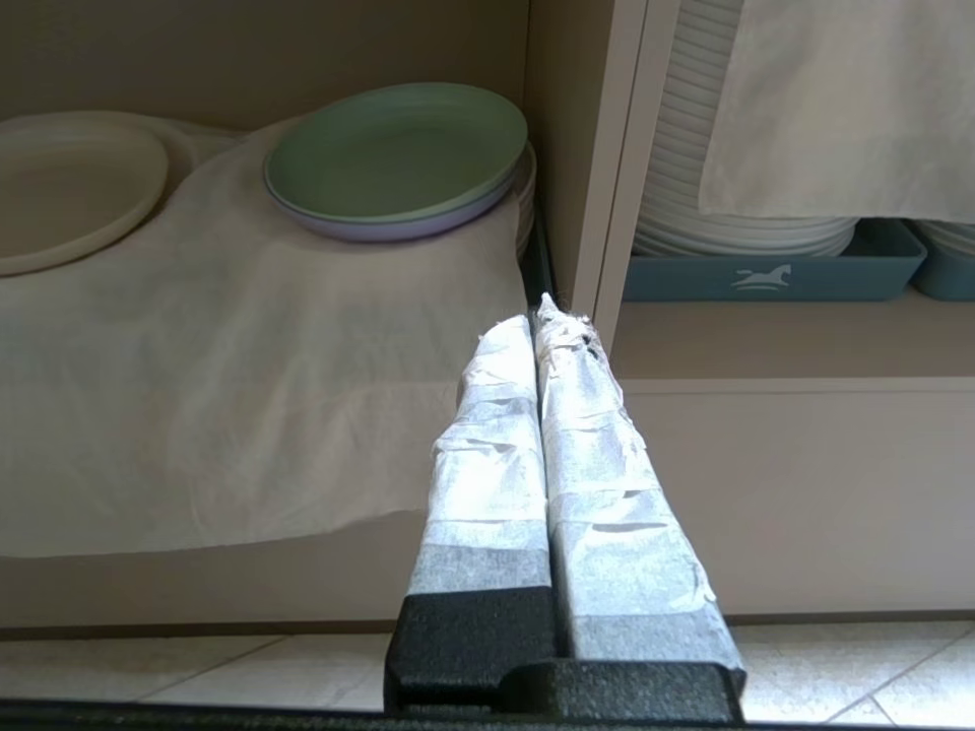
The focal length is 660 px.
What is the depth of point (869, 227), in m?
0.516
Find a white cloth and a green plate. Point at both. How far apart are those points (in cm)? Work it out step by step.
White cloth: at (173, 394), depth ~ 44.9 cm
Green plate: at (407, 150), depth ~ 48.7 cm
Difference in the image plane ~ 23.9 cm
Depth difference = 48.7 - 44.9 = 3.8 cm
Straight-line distance = sqrt(difference in the image plane**2 + depth difference**2) = sqrt(23.9**2 + 3.8**2) = 24.2 cm
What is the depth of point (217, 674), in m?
0.707
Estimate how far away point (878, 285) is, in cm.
50.7
